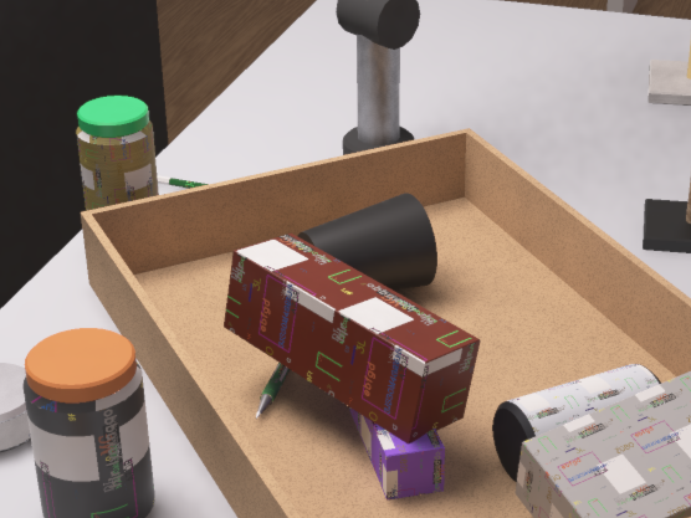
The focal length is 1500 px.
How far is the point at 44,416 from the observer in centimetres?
102.0

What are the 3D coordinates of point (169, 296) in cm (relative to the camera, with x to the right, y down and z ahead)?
(-16.0, 3.4, 136.1)

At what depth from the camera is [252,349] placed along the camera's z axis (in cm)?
128.2

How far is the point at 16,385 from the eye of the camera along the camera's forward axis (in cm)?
118.3

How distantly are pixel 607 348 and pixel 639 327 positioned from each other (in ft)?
0.107

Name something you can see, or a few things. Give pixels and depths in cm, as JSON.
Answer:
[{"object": "box", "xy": [646, 463], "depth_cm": 101.6}, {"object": "cup", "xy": [383, 242], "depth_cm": 130.6}]

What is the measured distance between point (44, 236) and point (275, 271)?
0.914 meters

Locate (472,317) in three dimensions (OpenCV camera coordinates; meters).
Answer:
(0.113, 0.052, 1.321)

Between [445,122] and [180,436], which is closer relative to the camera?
[180,436]

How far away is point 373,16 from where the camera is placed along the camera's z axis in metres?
1.474

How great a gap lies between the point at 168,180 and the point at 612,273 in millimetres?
502

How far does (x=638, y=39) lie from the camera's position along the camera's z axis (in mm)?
1899

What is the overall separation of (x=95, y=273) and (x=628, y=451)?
0.548 metres

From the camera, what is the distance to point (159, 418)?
1202mm

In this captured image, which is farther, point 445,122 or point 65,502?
point 445,122

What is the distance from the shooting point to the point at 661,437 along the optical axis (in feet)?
3.390

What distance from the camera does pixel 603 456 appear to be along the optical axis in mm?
1021
